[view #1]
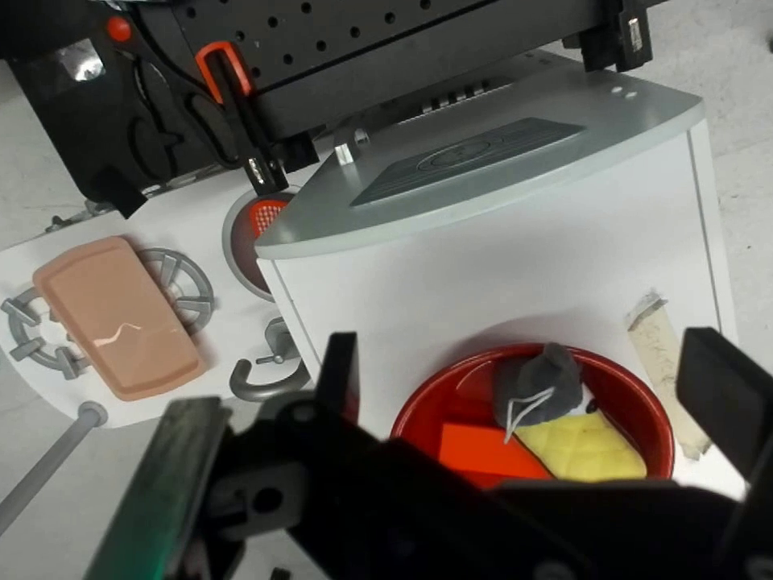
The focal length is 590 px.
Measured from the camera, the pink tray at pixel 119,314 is 786 mm away.
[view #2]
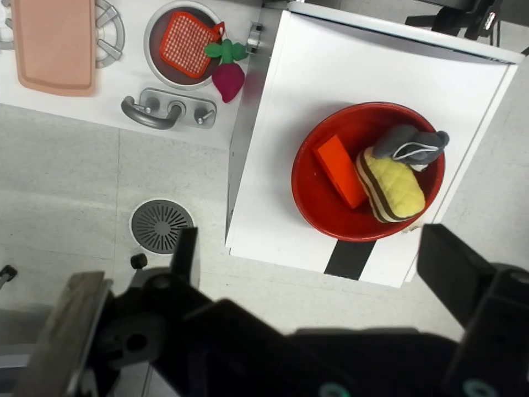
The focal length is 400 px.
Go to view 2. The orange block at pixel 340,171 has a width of 33 mm.
